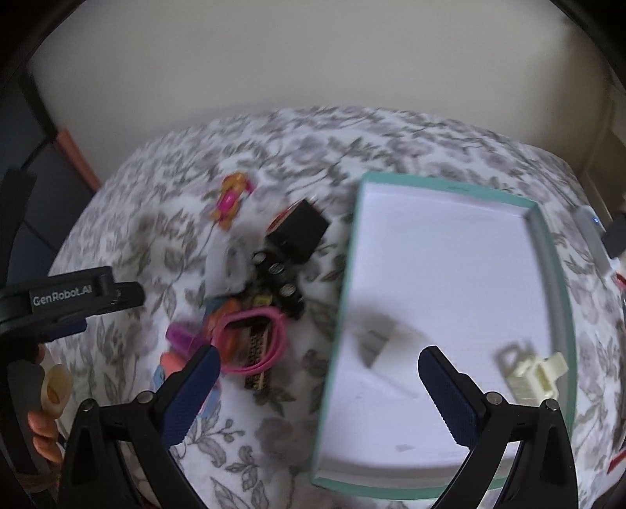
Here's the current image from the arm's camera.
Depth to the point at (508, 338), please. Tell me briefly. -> 162 mm or so.
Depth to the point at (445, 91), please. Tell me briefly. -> 314 mm or so.
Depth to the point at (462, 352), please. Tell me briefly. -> 167 mm or so.
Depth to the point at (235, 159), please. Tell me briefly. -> 359 mm or so.
